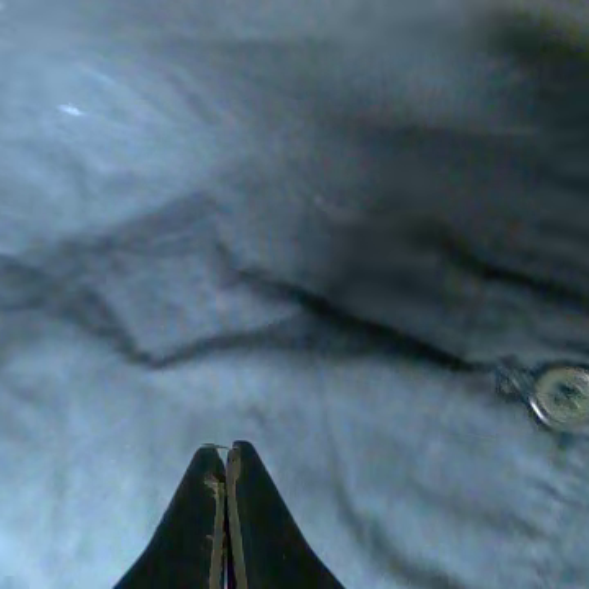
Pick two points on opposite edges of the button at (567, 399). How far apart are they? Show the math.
Physical span ≈ 1.5 cm
Edge pixels: (567, 367), (567, 429)
Span in the image = 429 − 367 = 62 px
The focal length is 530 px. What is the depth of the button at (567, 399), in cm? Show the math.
Distance from the camera = focal length × physical span ÷ span in the image = 530 × 1.5 ÷ 62 = 12.8 cm
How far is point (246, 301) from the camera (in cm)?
14.4
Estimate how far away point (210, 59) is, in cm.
14.5
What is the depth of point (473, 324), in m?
0.131
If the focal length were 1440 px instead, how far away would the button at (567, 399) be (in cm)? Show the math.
Distance from the camera = focal length × physical span ÷ span in the image = 1440 × 1.5 ÷ 62 = 34.8 cm
